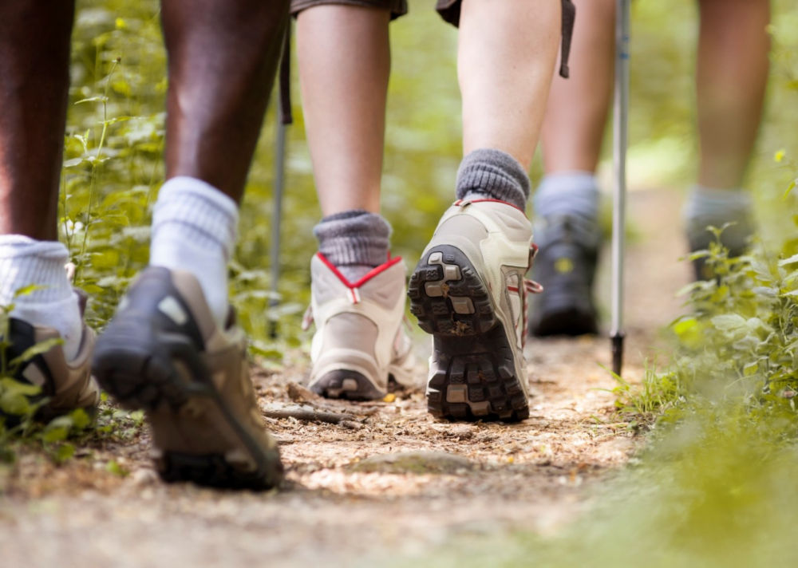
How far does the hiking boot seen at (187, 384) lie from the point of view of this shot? Roughly 116 centimetres.
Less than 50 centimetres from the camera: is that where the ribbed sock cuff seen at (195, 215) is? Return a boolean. False
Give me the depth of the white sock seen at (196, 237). Roughly 121 centimetres.
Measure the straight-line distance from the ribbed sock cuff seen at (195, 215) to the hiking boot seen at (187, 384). Roughly 16 centimetres.
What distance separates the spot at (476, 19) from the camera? Roughly 161 centimetres.
